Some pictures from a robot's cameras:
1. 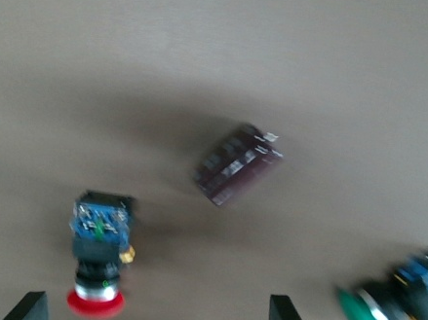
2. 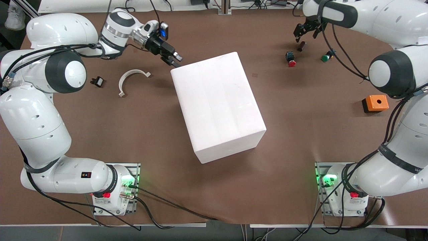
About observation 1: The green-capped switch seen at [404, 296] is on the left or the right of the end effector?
Right
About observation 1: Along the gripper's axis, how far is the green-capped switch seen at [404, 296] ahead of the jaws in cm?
8.5 cm
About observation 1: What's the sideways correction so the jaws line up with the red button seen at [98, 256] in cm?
Left by 4.6 cm
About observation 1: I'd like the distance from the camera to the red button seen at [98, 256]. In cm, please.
24.3 cm
